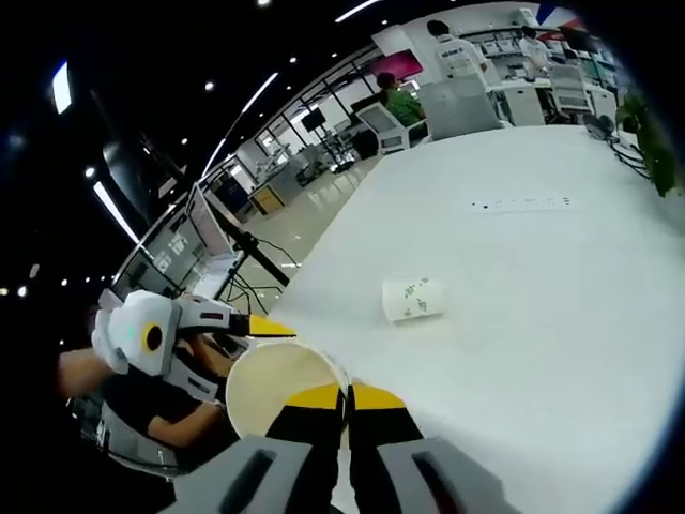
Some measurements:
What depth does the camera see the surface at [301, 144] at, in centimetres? Its depth is about 492.7 cm.
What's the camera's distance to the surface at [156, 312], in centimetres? 14.8 cm from the camera.
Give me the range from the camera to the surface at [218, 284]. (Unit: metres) It's about 0.557 m away.
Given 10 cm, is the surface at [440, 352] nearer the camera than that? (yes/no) No.
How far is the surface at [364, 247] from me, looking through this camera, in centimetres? It's about 56.0 cm away.
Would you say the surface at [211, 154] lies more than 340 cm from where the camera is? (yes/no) Yes.
